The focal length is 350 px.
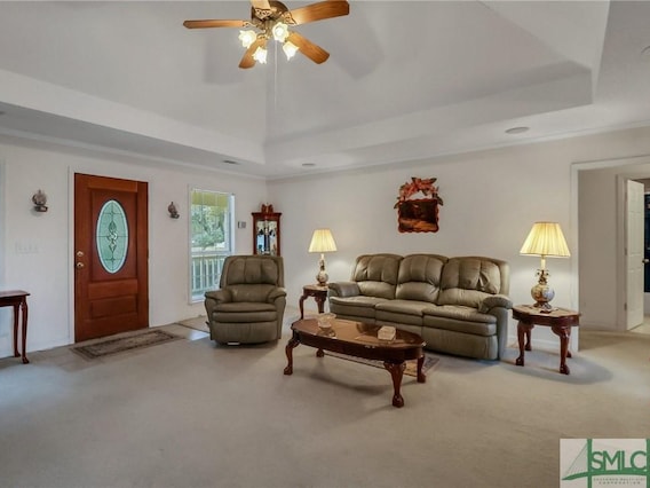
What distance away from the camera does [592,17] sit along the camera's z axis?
2326mm

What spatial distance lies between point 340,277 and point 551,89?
12.3 ft

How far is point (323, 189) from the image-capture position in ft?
20.1

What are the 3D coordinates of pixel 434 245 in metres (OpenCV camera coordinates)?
(1.53, 0.02, 5.05)

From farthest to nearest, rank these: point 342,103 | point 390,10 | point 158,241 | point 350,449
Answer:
point 158,241 → point 342,103 → point 390,10 → point 350,449

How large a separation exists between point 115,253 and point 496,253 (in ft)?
16.3

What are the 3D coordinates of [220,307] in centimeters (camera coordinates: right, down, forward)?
(-121, 73, 404)

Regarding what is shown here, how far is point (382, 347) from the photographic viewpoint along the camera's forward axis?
2798mm

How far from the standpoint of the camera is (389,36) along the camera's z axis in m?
3.42

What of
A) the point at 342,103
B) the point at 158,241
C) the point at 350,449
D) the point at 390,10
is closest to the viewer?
the point at 350,449

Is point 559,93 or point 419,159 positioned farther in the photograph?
point 419,159

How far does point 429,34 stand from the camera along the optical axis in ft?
10.8

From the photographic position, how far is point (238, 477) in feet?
6.24

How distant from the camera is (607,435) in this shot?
2350 millimetres

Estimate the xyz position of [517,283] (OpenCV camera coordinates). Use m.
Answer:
(2.35, 0.48, 4.43)

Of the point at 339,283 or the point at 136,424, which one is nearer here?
the point at 136,424

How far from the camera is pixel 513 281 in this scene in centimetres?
446

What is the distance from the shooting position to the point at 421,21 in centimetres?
320

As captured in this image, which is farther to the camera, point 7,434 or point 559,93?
point 559,93

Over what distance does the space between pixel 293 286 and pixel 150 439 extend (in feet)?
14.2

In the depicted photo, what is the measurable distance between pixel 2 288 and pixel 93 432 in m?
2.52

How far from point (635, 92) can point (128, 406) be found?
188 inches

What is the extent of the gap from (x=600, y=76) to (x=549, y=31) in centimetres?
57
